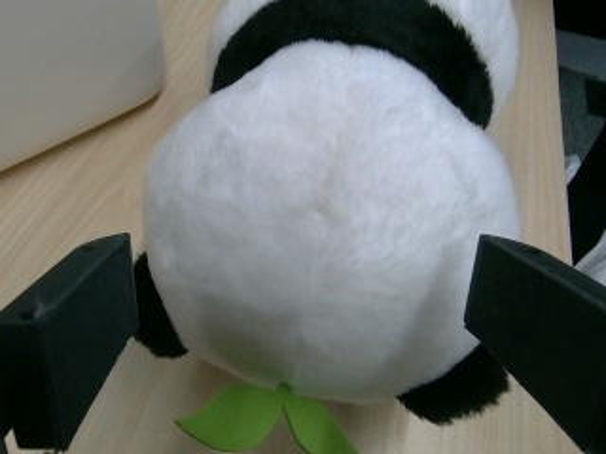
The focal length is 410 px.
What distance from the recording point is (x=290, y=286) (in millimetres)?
108

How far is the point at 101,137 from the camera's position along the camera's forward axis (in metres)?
0.256

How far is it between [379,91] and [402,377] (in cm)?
8.5

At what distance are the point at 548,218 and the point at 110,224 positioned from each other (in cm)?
25.5

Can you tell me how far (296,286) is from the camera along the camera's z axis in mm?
107

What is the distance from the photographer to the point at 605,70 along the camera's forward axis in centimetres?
134.1

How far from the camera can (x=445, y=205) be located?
11.5cm

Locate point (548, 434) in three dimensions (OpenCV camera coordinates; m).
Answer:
(0.107, 0.091, 0.190)

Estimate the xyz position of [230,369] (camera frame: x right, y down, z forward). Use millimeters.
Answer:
(-24, 46, 132)

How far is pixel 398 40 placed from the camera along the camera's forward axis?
14.5cm

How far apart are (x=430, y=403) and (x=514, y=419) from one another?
8.2 cm

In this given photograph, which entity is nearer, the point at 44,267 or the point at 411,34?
the point at 411,34

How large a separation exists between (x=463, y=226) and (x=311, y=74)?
6.5cm

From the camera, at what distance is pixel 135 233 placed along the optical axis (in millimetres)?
222

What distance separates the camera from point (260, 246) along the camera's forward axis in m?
0.109

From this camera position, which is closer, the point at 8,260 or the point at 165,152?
the point at 165,152

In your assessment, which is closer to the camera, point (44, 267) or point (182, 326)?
point (182, 326)
